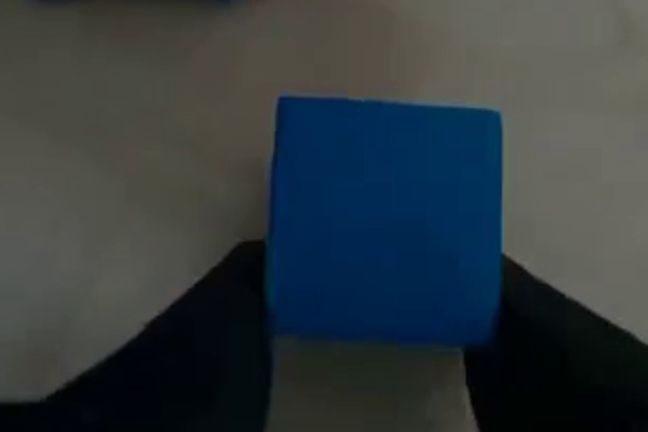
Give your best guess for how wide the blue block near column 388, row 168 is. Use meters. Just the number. 0.029
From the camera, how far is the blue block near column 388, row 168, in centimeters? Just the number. 8.6
